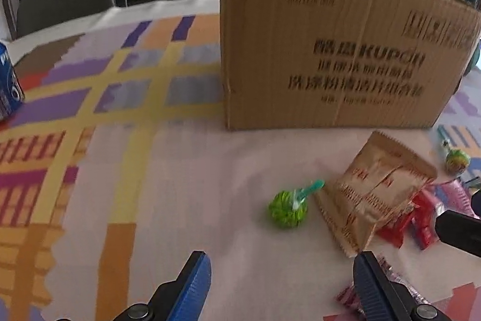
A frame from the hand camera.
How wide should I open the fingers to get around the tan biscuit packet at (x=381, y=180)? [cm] about 4.5 cm
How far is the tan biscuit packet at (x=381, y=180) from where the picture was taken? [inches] about 7.0 in
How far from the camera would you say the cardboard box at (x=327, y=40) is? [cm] about 18.7 cm
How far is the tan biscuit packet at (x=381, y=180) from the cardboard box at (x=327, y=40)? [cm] about 10.7 cm
